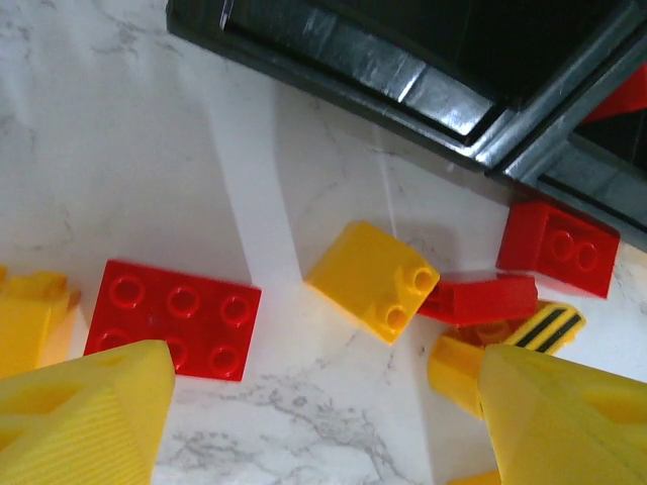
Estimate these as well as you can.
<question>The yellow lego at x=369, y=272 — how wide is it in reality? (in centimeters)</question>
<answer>3.9cm</answer>
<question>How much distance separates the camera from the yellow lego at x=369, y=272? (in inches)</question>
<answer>5.5in</answer>
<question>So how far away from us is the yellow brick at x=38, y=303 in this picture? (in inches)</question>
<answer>3.9in</answer>
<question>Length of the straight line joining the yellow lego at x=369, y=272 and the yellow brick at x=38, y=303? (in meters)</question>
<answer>0.098m</answer>
